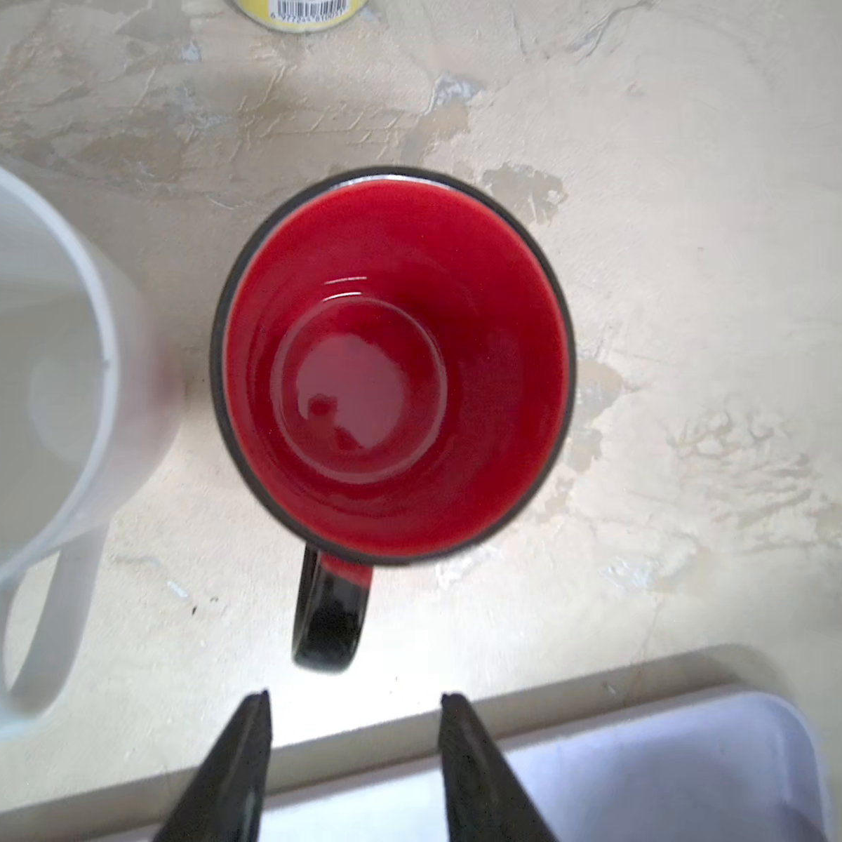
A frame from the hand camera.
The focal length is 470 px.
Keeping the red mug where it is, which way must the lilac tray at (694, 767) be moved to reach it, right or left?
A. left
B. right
A
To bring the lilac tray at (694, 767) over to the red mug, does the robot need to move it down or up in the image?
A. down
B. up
B
